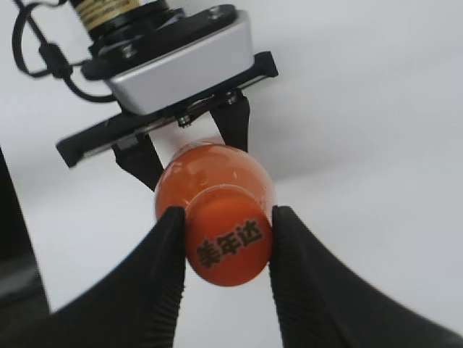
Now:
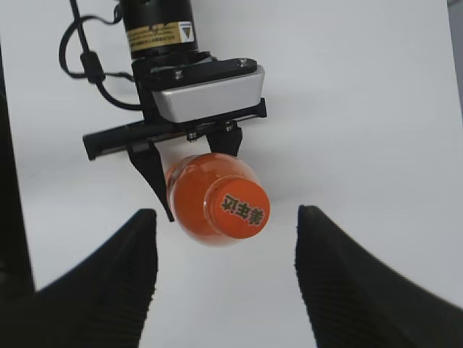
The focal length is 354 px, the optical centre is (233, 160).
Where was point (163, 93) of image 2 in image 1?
[113, 80]
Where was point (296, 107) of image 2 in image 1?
[318, 54]
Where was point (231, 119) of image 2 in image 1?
[233, 88]
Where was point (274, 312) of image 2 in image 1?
hidden
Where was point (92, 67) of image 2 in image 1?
[55, 61]
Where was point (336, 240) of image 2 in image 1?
on the gripper
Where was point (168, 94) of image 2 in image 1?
[120, 81]
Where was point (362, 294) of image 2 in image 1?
on the gripper
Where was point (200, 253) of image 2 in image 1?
hidden
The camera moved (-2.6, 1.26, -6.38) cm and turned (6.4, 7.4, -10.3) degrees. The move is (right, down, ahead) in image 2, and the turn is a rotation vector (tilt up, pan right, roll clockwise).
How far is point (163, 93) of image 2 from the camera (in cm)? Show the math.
Same point in image 1: (113, 80)
Lens distortion: small
Without the rotation = (113, 80) rotated by (-6.4, -7.4, 10.3) degrees = (77, 93)
Disparity in x = 77 - 163 = -86 px
Pixels from centre = 77 - 233 = -156 px
Depth = (focal length * move right - pixels from centre * move ahead) / disparity = (354 * (-2.6) - (-156) * (-6.38)) / (-86) = (-920.4 - 995.28) / (-86) = -1915.68 / (-86) = 22.3 cm
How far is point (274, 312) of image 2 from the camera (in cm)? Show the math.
Same point in image 1: hidden, so can't triangulate
Estimated depth: about 41.6 cm
